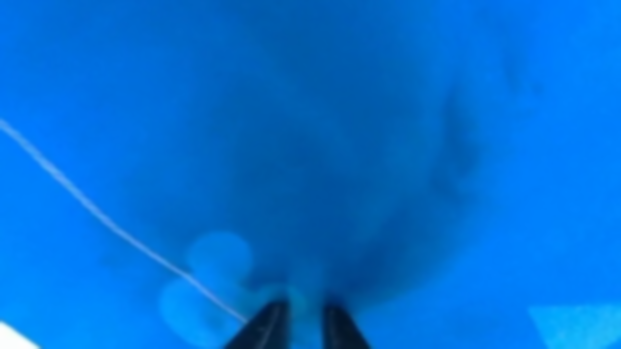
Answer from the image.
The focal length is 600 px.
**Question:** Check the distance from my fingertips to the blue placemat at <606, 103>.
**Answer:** 8.3 cm

